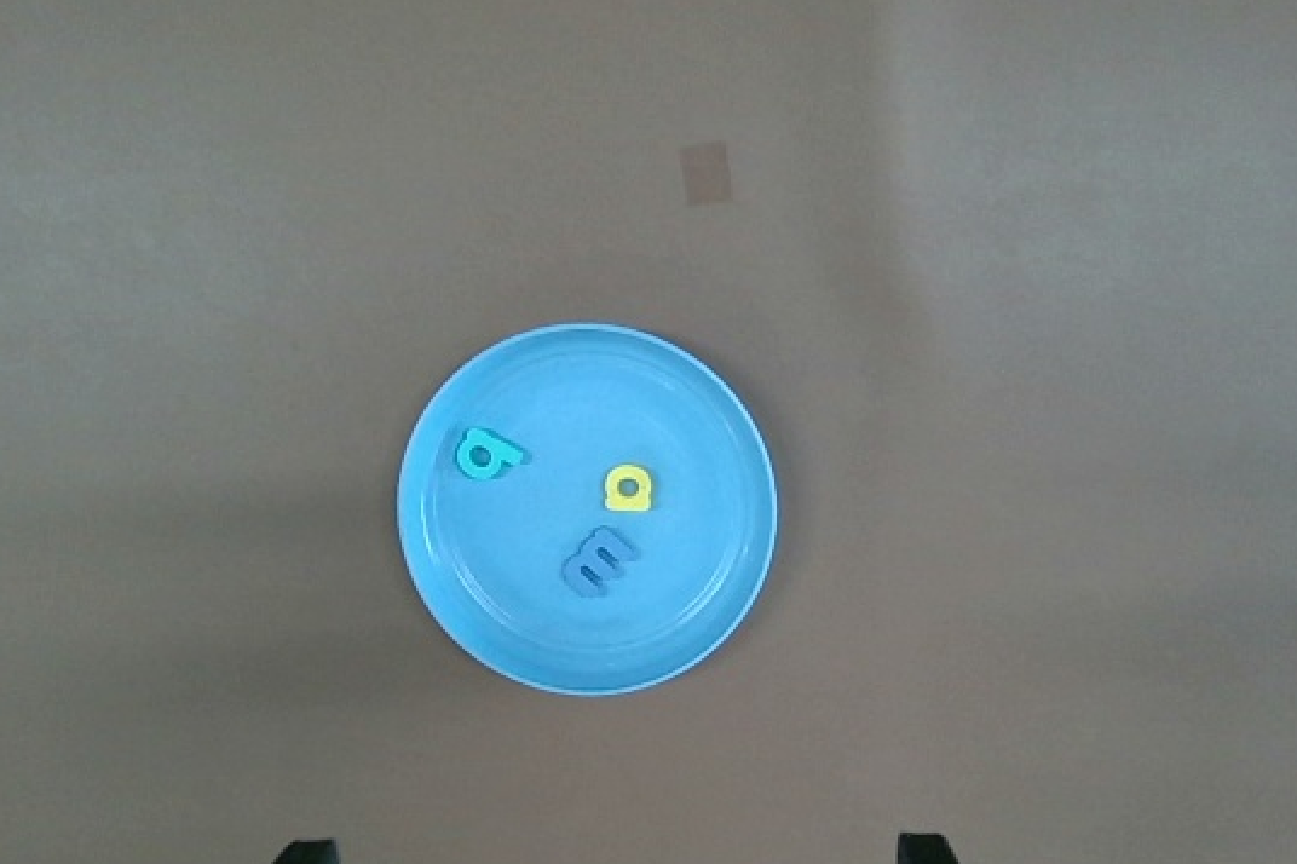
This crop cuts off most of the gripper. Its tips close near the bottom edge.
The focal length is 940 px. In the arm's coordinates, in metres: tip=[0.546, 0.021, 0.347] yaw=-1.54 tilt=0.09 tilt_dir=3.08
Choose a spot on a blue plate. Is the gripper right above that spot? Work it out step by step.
Blue plate: at (627, 393)
Where the gripper would land: (669, 497)
Gap right in the image ≈ -0.020 m
Gap up in the image ≈ 0.057 m
Image right, in the arm's axes = (cos(yaw), sin(yaw)) = (cos(-1.54), sin(-1.54)) = (0.031, -1.000)
Image up, in the arm's axes = (-sin(yaw), cos(yaw)) = (1.000, 0.031)
Move = gap right × image right + gap up × image up = -0.020 × (0.031, -1.000) + 0.057 × (1.000, 0.031) = (0.056, 0.022) m
Goal = tip + move = (0.546, 0.021) + (0.056, 0.022) = (0.602, 0.043) m
Distance to move = √(0.056² + 0.022²) = 0.060 m
Lined up (within 0.02 m)? 0.060 ≥ 0.02, so no
